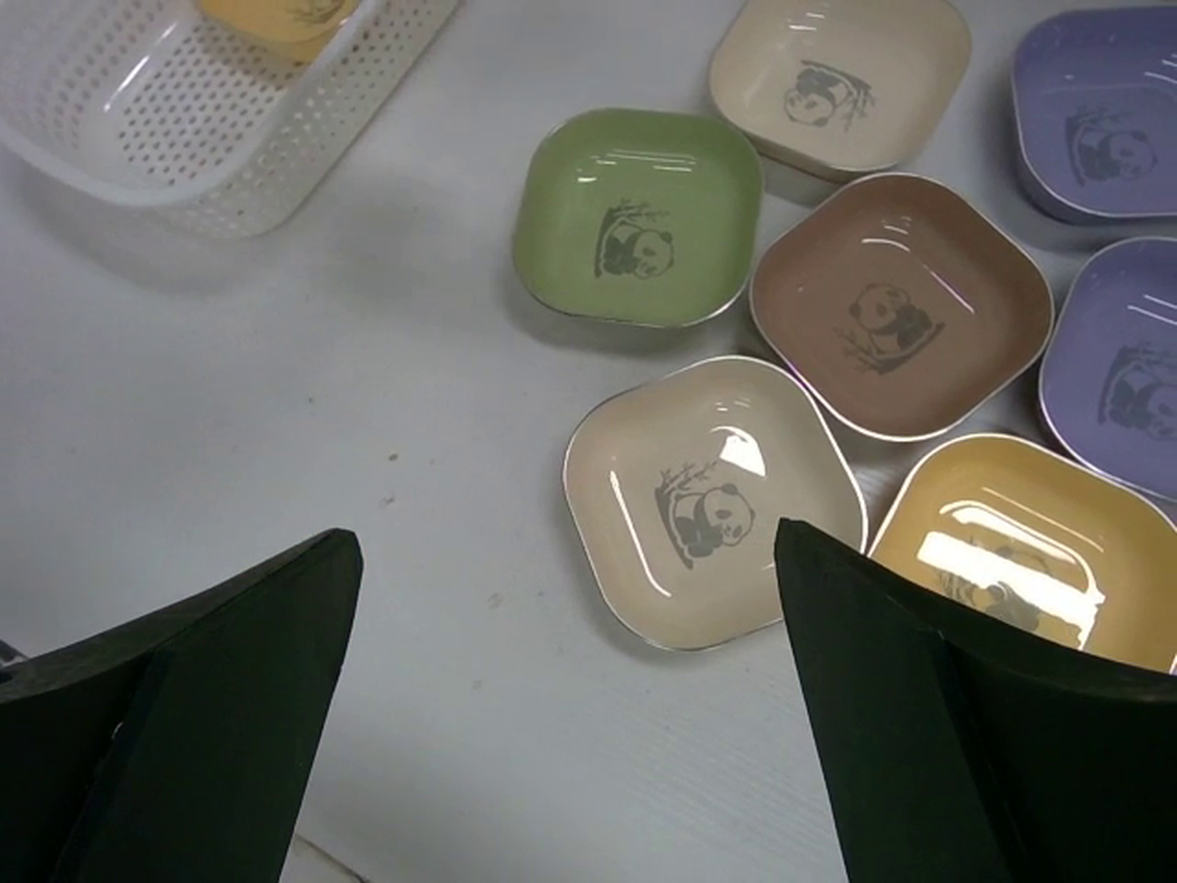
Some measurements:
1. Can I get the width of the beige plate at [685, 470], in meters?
approximately 0.148m
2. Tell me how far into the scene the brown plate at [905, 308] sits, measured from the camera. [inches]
approximately 16.9in
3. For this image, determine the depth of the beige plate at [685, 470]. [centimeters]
approximately 41.8cm
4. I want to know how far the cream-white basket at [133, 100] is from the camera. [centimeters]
approximately 53.6cm
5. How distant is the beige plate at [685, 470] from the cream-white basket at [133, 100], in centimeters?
approximately 49.4cm
